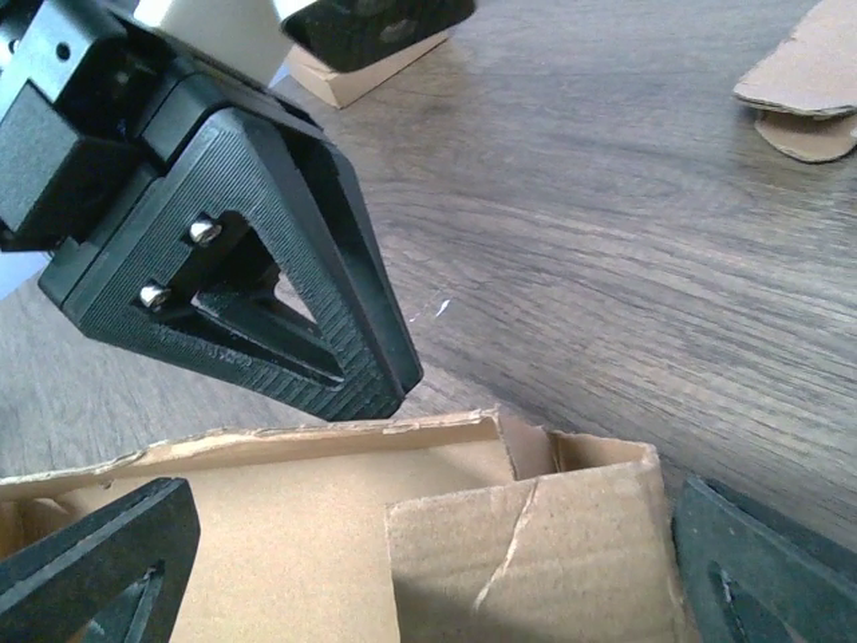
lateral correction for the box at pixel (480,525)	right: 0.008 meters
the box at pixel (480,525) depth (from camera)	0.092 meters
